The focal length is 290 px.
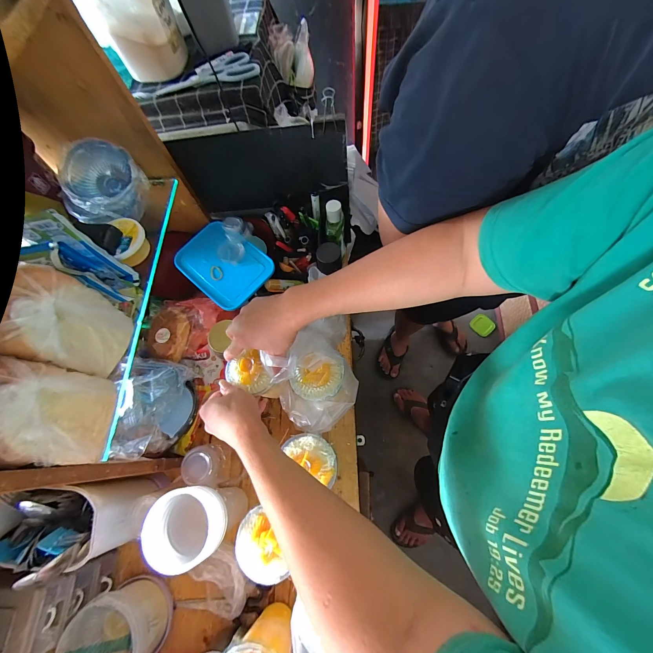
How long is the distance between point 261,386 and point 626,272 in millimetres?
435

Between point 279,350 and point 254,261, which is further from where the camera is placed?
point 254,261

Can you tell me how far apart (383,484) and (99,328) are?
129.5cm

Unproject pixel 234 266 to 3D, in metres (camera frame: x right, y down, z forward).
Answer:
(-0.186, -0.122, 0.597)

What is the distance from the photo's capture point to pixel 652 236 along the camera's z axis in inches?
7.84

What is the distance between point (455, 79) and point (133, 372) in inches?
22.65

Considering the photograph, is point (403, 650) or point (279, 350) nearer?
point (403, 650)

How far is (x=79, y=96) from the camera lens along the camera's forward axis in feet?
1.346

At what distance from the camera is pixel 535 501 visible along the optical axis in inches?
9.39

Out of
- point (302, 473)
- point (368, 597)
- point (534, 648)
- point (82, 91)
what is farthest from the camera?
point (82, 91)

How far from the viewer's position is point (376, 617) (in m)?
0.221

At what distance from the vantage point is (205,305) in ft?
1.897

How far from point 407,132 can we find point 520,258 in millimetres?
171

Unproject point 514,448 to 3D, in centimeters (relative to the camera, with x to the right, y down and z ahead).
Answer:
(18.6, 12.1, 29.2)

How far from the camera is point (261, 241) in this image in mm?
666

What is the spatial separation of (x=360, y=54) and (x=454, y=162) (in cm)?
168.5

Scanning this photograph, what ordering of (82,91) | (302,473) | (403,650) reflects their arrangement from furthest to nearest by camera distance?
(82,91) → (302,473) → (403,650)

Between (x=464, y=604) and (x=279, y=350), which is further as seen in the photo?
(x=279, y=350)

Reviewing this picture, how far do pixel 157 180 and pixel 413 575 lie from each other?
67.0 centimetres

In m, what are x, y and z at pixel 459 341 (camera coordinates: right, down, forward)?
(0.648, 0.072, 1.438)

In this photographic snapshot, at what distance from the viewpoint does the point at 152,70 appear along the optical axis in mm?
574

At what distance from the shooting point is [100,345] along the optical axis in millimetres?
356

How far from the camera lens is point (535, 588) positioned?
18.7cm
